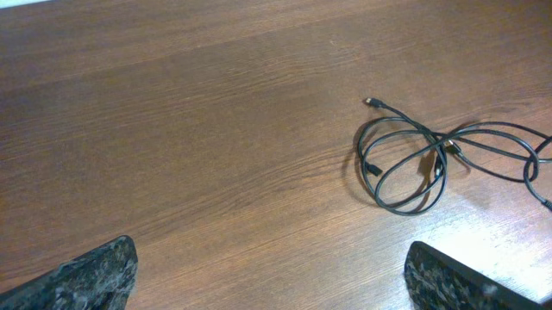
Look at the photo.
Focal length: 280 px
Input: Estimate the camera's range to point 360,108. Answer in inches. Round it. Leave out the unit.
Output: 19
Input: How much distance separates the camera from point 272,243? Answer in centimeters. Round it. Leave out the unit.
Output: 41
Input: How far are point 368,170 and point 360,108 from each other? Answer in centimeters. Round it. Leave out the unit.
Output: 11
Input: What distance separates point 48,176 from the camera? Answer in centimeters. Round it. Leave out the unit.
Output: 39
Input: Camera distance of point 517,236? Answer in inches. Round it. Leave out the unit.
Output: 18
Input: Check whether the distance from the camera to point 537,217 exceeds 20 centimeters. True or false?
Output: true
